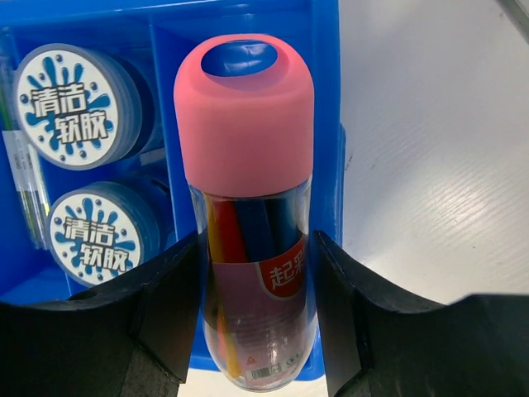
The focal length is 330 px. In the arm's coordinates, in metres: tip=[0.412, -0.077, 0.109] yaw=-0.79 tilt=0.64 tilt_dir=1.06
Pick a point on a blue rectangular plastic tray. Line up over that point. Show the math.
Blue rectangular plastic tray: at (153, 31)
Spot straight below the gripper: (259, 237)
Gap right in the image ≈ -0.061 m
Gap up in the image ≈ 0.094 m
Image right, in the arm's axes = (cos(yaw), sin(yaw)) = (cos(-0.79), sin(-0.79)) = (0.704, -0.710)
Image up, in the arm's axes = (-sin(yaw), cos(yaw)) = (0.710, 0.704)
Move = gap right · image right + gap up · image up = -0.061 · (0.704, -0.710) + 0.094 · (0.710, 0.704) = (0.024, 0.109) m
Goal = tip + move = (0.412, -0.077) + (0.024, 0.109) = (0.436, 0.032) m
Distance to move = √(0.024² + 0.109²) = 0.112 m
Lined up already (within 0.02 m)? 0.112 ≥ 0.02, so no
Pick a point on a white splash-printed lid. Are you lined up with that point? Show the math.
White splash-printed lid: at (78, 102)
Spot straight below the gripper: (259, 237)
Gap right in the image ≈ -0.097 m
Gap up in the image ≈ 0.060 m
Image right, in the arm's axes = (cos(yaw), sin(yaw)) = (cos(-0.79), sin(-0.79)) = (0.704, -0.710)
Image up, in the arm's axes = (-sin(yaw), cos(yaw)) = (0.710, 0.704)
Move = gap right · image right + gap up · image up = -0.097 · (0.704, -0.710) + 0.060 · (0.710, 0.704) = (-0.026, 0.111) m
Goal = tip + move = (0.412, -0.077) + (-0.026, 0.111) = (0.386, 0.034) m
Distance to move = √((-0.026)² + 0.111²) = 0.114 m
Lined up (within 0.02 m)? 0.114 ≥ 0.02, so no
